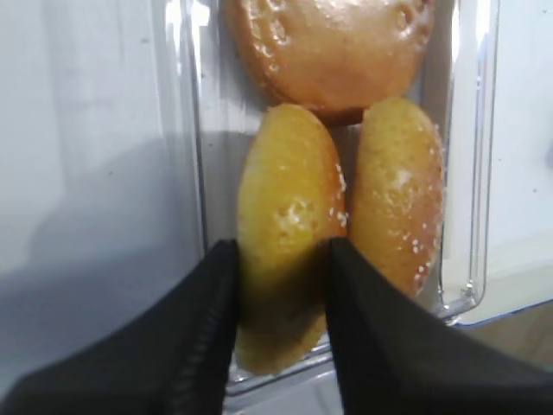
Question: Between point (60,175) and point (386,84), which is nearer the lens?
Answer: point (60,175)

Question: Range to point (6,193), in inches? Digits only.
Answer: 6.1

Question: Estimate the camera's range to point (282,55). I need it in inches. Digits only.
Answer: 6.6

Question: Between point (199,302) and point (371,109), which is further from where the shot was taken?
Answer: point (371,109)

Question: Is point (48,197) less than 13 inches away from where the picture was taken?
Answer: yes

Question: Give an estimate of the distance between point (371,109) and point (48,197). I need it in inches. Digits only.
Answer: 5.0

